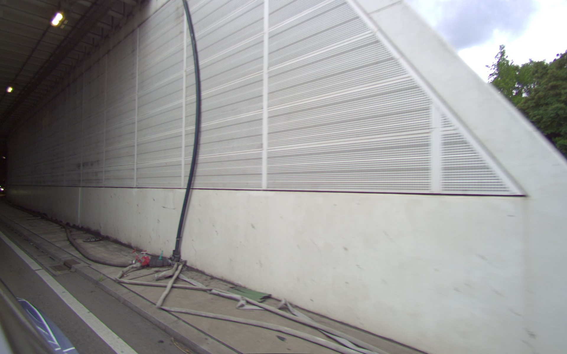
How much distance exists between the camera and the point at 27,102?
49.7ft

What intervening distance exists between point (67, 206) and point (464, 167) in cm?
1152

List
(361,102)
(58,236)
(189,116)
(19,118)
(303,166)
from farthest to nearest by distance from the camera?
(19,118) → (58,236) → (189,116) → (303,166) → (361,102)

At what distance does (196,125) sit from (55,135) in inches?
389

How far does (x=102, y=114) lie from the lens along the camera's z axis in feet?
25.8

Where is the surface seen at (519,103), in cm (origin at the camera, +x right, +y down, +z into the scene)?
(169, -50, 208)

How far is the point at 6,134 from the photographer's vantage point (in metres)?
24.2

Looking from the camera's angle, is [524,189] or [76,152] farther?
[76,152]

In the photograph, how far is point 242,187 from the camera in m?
4.06

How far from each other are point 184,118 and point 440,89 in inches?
157

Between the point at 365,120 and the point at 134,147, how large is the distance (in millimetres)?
5323

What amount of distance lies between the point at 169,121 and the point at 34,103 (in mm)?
13795

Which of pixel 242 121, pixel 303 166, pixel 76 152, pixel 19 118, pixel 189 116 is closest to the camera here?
pixel 303 166

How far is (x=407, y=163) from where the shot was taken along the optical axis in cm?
259

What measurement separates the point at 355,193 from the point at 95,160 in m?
7.80

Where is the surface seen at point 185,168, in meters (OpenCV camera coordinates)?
(-1.58, -0.13, 4.98)

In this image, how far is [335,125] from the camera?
120 inches

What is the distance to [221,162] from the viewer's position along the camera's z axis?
4317 mm

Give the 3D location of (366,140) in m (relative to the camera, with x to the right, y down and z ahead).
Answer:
(0.83, -0.33, 2.80)

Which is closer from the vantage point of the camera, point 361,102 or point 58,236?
point 361,102

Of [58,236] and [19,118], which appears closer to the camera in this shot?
[58,236]

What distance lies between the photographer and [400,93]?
264 centimetres

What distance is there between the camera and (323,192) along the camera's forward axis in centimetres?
314
